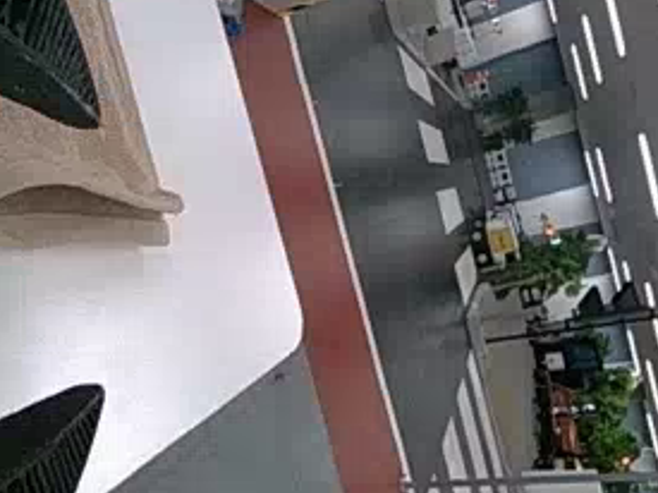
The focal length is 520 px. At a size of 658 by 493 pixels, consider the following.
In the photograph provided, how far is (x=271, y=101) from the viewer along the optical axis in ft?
8.604

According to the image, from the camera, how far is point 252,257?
0.467 metres

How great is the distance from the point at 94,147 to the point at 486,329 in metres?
7.703

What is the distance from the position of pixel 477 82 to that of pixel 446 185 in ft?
26.025

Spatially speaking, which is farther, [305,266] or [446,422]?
[446,422]

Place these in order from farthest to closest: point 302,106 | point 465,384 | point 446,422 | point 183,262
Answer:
point 465,384 → point 446,422 → point 302,106 → point 183,262

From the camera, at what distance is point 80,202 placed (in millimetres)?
265

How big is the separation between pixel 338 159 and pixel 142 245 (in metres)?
3.154

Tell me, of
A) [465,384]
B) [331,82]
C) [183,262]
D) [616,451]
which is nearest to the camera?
[183,262]

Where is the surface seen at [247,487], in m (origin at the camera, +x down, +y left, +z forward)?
(0.805, 0.273, 1.711)

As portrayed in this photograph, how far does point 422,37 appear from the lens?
773.5cm

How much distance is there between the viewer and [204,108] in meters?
0.452

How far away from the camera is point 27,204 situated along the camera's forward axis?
237 mm

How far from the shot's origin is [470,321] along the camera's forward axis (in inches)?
264.73

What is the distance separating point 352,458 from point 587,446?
31.181 ft

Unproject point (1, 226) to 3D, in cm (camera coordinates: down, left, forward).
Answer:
(-0.9, 14.8, 22.7)

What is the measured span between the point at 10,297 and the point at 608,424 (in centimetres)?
1333.8

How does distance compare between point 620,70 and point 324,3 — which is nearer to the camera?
point 324,3

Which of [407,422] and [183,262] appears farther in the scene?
[407,422]

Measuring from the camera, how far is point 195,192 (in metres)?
0.410

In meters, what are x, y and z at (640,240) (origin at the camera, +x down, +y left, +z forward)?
(-0.110, -5.841, 9.977)

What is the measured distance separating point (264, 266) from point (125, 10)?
0.783ft

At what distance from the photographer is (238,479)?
167.4cm
